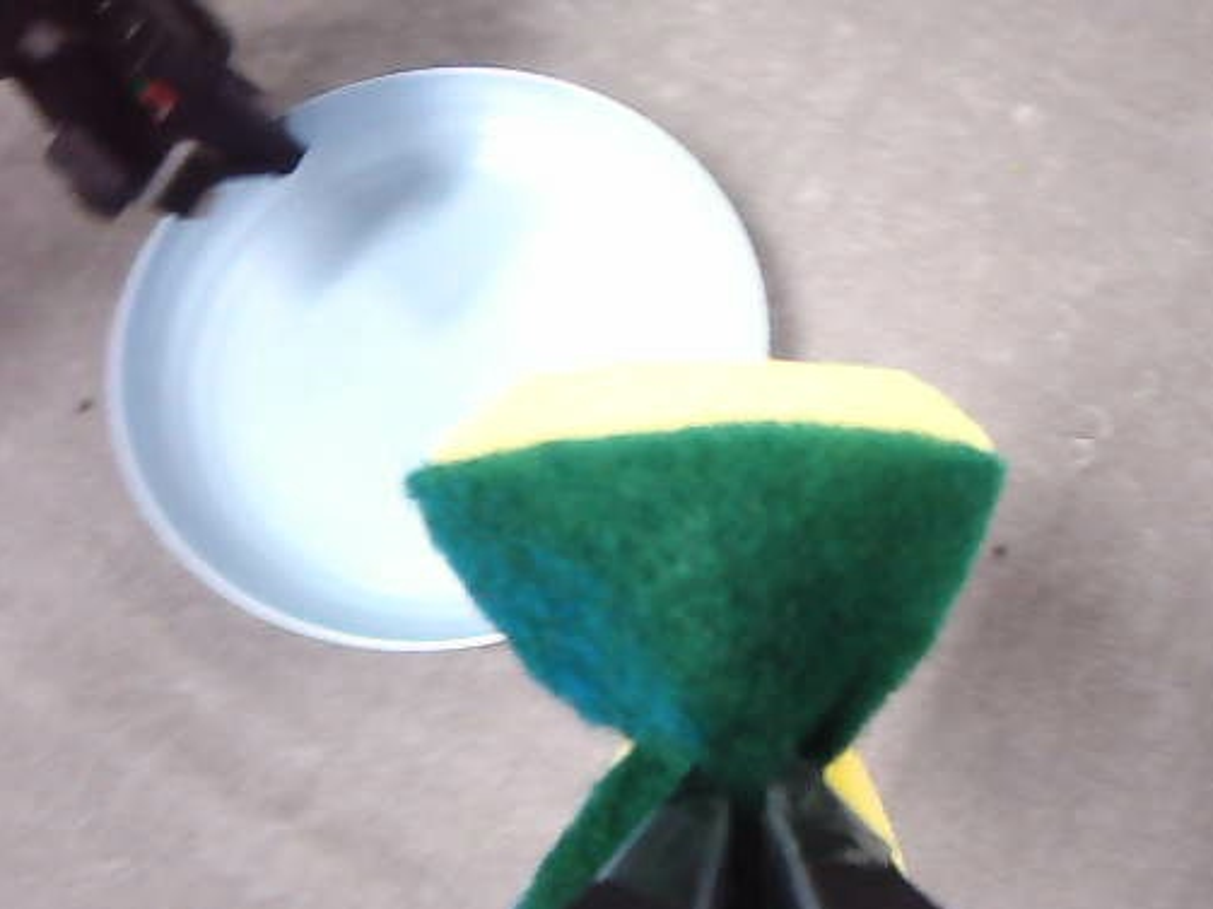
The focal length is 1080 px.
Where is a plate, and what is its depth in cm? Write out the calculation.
Position in the image: (440, 341)
Edge pixels: (195, 576), (631, 108)
Apparent size = √((631 - 195)² + (576 - 108)²) = 640 px
Physical size ≈ 20.3 cm
Depth = focal length · physical size / apparent size = 1080 · 20.3 / 640 = 34.3 cm
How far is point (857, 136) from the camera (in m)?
0.395
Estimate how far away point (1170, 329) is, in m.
0.375
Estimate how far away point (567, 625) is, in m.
0.126
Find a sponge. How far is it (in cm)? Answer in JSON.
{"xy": [717, 582], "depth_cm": 11.9}
